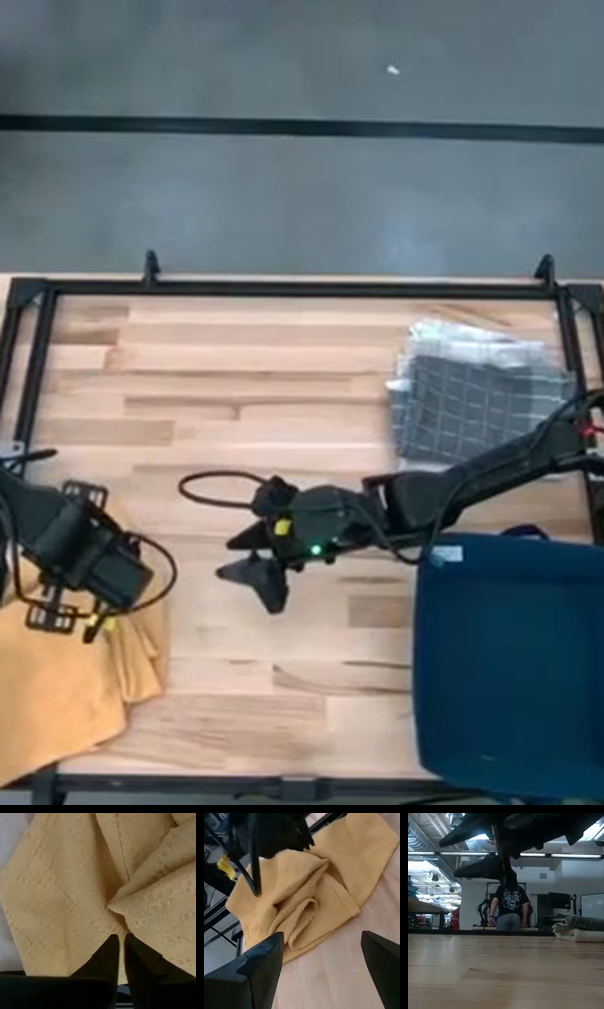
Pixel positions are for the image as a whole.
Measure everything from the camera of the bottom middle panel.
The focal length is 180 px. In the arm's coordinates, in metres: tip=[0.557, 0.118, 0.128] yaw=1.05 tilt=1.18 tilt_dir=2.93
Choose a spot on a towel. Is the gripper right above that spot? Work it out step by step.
Towel: pixel (313, 906)
Spot straight below the gripper: (388, 991)
Offset right in the image ≈ -0.070 m
Offset up in the image ≈ 0.138 m
Image right, in the arm's axes = (cos(yaw), sin(yaw)) = (cos(1.05), sin(1.05)) = (0.498, 0.867)
Image up, in the arm's axes = (-sin(yaw), cos(yaw)) = (-0.867, 0.498)
Move = offset right × image right + offset up × image up = -0.070 × (0.498, 0.867) + 0.138 × (-0.867, 0.498) = (-0.155, 0.008) m
New position = tip + move = (0.557, 0.118) + (-0.155, 0.008) = (0.402, 0.126) m
Length of the move = √((-0.155)² + 0.008²) = 0.155 m
Lined up (within 0.02 m)? 0.155 ≥ 0.02, so no
